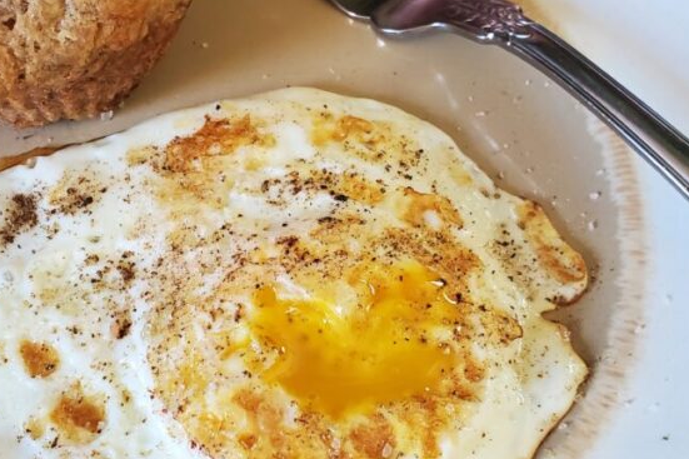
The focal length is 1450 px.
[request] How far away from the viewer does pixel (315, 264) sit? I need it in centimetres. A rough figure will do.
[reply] 25 cm
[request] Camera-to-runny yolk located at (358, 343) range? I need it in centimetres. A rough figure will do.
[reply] 25 cm
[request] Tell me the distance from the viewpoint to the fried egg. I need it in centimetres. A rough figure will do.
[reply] 25 cm
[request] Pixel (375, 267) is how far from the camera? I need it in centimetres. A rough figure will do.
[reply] 25 cm
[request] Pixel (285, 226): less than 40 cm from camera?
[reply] Yes
